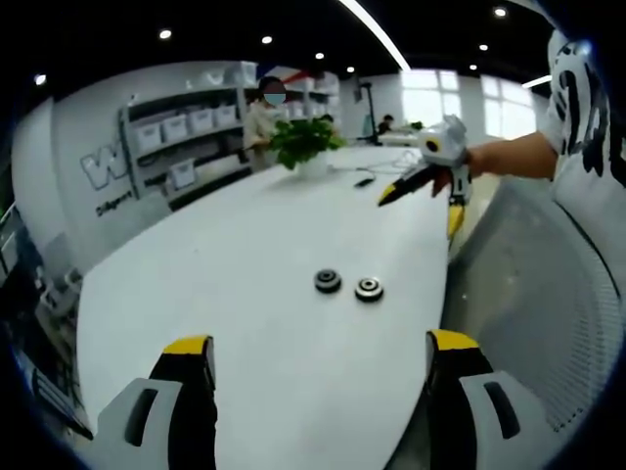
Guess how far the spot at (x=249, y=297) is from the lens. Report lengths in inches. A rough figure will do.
about 13 inches
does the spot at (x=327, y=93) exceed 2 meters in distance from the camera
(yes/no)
yes
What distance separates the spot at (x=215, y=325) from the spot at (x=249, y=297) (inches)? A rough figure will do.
about 3 inches
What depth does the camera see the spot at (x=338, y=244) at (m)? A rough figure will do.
about 0.44 meters
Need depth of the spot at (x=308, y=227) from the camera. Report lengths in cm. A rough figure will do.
about 53 centimeters
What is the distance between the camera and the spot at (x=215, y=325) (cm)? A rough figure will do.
about 29 centimeters
